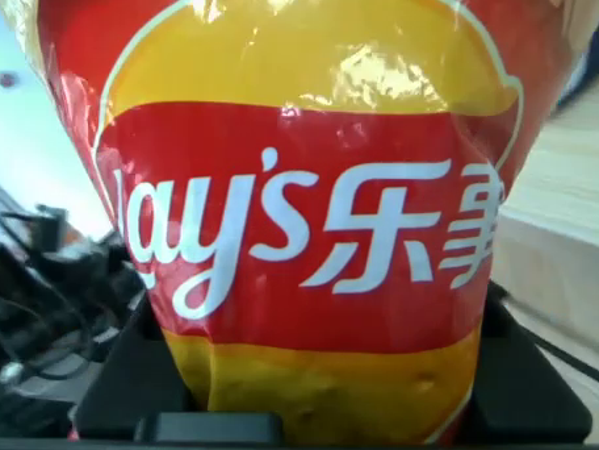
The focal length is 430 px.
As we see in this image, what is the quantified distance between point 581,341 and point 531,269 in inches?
2.16

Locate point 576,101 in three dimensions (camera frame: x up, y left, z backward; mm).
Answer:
(75, -169, -275)

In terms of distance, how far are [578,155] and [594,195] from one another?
33 millimetres

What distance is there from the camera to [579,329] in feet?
0.793

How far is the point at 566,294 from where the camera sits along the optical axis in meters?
0.227

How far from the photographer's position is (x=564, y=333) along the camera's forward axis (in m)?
0.260

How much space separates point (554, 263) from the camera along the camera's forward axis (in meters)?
0.215

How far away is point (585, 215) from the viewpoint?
0.212 metres

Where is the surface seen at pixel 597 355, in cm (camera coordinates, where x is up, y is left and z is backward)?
(-7.2, -16.4, -24.7)

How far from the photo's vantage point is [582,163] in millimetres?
236

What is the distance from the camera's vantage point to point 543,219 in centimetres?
22.3

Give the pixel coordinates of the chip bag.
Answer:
(302,215)

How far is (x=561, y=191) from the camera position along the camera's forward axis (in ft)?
0.753
